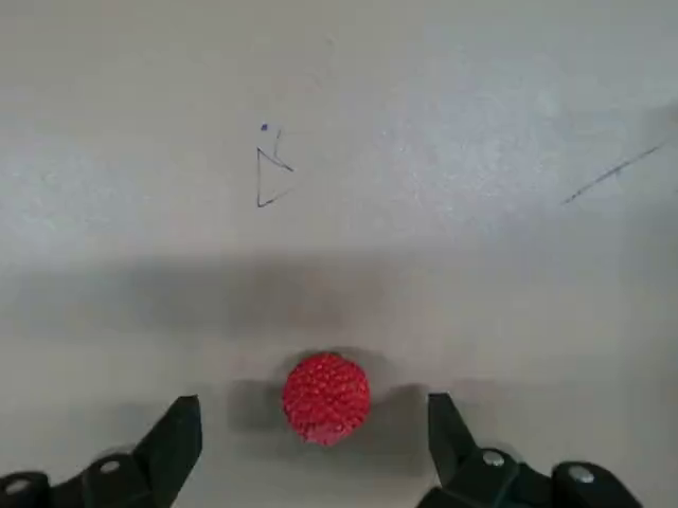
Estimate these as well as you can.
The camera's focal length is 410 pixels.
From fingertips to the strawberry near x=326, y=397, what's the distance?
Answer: 0.016 m
